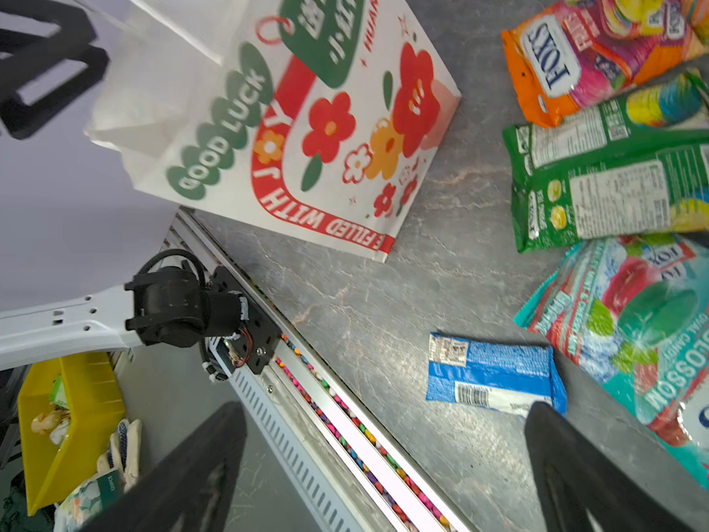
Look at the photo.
Operator: If some code reports x(the green packet near (635, 169)) < x(the blue bar wrapper near (490, 375)) for this photo, which way across the image, left or right, does its x-axis run?
Robot: left
Operator: Told to pick the object farther right in the photo, which should the robot choose: the green packet near (635, 169) or the blue bar wrapper near (490, 375)?
Robot: the green packet
Operator: If the photo were read like a map with north at the top, which of the green packet near (635, 169) or the blue bar wrapper near (490, 375) would be further north?
Robot: the green packet
